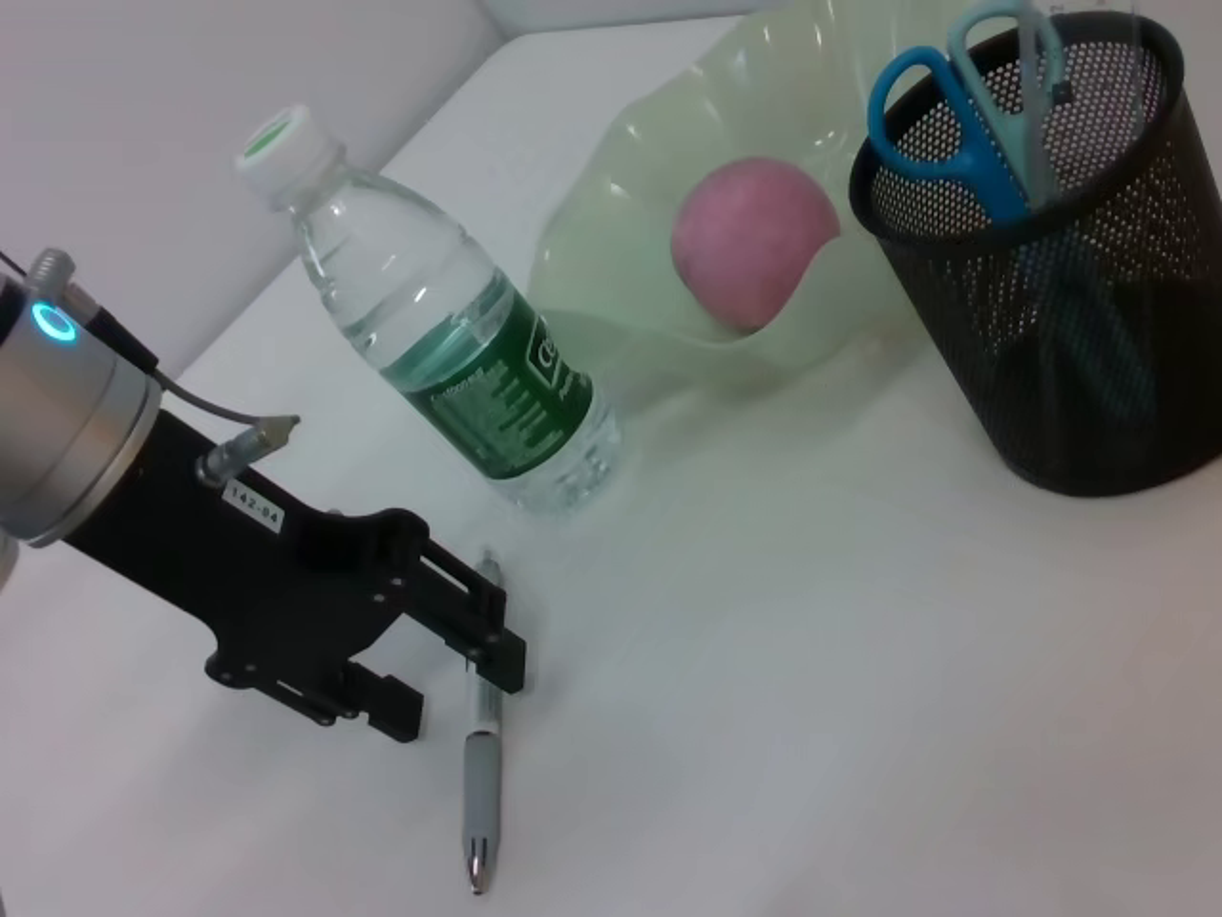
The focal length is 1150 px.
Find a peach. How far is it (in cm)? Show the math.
Pixel: (749, 241)
Opposite edges: (697, 301), (799, 168)
Apparent span = √((799 - 697)² + (301 - 168)²) = 168 px
Actual span ≈ 6.3 cm
Depth = focal length × actual span / apparent span = 1150 × 6.3 / 168 = 43.1 cm
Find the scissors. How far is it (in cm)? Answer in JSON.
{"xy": [949, 119], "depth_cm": 32.1}
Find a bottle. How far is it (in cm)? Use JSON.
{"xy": [436, 331], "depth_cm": 40.7}
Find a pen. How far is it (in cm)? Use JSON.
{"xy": [480, 767], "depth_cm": 38.8}
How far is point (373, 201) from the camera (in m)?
0.397
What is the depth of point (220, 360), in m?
0.804
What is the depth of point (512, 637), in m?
0.414
